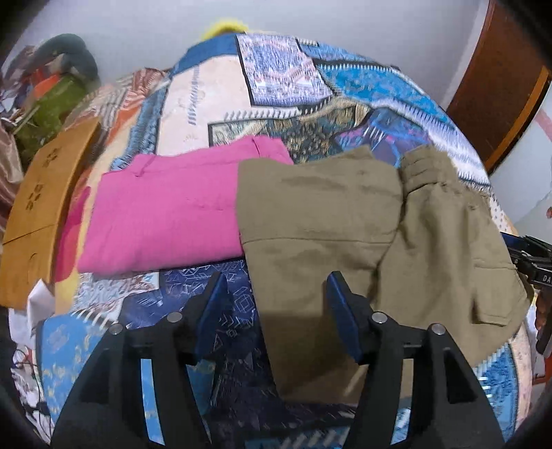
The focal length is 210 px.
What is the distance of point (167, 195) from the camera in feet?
0.640

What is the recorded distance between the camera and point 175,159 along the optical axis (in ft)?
0.772

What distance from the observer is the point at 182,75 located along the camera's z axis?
357 mm

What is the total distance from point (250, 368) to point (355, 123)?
27.1 centimetres

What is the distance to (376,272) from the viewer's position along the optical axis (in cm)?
13.7

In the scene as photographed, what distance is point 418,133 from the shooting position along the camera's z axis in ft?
0.770

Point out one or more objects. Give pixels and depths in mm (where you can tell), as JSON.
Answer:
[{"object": "folded pink garment", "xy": [165, 213], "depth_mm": 181}, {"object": "wooden board", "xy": [41, 207]}, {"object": "olive pants", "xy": [345, 241], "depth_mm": 141}]

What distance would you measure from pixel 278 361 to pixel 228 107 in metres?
0.356

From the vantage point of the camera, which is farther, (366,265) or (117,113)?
(117,113)

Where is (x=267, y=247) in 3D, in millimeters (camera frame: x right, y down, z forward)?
(-6, 16, 137)

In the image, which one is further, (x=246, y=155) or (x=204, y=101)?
(x=204, y=101)

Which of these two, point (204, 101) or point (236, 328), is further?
point (204, 101)

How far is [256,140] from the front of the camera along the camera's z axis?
10.16 inches

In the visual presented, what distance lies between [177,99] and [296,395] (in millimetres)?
451

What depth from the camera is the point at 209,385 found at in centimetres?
11.3

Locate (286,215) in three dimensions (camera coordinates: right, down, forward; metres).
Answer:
(0.006, -0.005, 0.147)

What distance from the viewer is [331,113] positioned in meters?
0.271

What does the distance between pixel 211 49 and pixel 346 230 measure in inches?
21.42
